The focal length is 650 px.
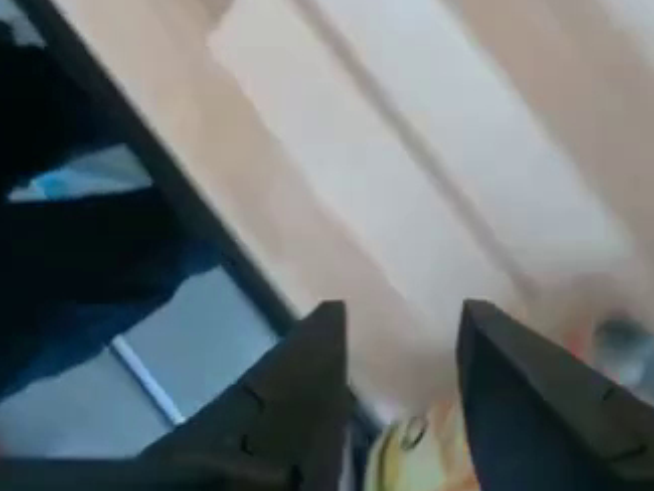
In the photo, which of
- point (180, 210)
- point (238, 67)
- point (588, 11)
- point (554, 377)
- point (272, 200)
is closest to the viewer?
point (554, 377)

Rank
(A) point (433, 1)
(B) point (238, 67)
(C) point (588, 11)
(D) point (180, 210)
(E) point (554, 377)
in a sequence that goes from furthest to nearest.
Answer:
(D) point (180, 210)
(B) point (238, 67)
(A) point (433, 1)
(C) point (588, 11)
(E) point (554, 377)

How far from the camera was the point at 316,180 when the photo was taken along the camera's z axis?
0.266 m

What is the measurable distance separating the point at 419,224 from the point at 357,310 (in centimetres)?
5.5

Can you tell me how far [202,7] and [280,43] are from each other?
0.040 m

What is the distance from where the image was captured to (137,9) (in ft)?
0.919

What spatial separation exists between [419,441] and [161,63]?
0.622ft

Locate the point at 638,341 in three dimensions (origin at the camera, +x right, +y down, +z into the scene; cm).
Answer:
(10.1, 3.1, 21.1)

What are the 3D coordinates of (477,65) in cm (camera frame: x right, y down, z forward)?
(4.9, -5.9, 21.0)

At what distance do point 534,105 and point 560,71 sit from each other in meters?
0.013

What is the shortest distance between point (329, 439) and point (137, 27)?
0.253m

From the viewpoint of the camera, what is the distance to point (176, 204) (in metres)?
0.319

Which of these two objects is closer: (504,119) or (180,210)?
(504,119)

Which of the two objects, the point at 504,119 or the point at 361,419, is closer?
the point at 504,119

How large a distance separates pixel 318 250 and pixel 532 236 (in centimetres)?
9.4

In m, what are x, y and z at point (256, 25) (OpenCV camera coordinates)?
(-0.027, -0.086, 0.251)

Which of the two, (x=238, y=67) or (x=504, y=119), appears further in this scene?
(x=238, y=67)

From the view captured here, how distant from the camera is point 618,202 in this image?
8.05 inches

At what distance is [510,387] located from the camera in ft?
0.264

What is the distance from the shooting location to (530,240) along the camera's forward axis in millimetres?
226

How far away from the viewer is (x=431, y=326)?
265 mm

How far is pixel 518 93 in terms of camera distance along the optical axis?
0.207 m

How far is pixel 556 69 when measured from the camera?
0.649 feet
